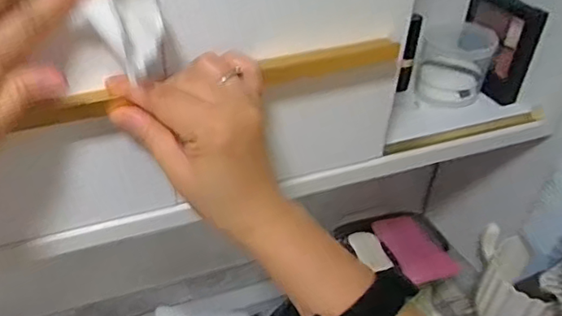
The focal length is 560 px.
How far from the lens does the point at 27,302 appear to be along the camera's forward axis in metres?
0.612

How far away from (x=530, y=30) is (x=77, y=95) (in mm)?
382

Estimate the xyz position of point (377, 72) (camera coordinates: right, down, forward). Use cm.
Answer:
(6.6, -5.8, 42.0)

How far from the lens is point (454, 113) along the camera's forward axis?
0.535m

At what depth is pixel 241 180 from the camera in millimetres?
322

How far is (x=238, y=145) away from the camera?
318mm

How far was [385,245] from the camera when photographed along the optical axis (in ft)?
2.078

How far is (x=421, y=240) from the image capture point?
0.625 m

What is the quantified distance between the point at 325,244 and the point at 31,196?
0.205 metres

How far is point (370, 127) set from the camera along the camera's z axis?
44.8cm

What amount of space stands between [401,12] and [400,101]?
0.480 feet

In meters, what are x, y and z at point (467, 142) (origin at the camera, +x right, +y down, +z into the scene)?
(0.152, -0.009, 0.492)

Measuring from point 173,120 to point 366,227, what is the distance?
39.1cm

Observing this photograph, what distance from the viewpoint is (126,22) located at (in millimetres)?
306

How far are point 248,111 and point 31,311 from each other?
1.408ft

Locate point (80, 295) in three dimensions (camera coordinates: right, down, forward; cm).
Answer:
(-23.7, 16.3, 62.0)

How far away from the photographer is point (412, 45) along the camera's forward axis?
539 mm

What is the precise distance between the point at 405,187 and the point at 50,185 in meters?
0.462
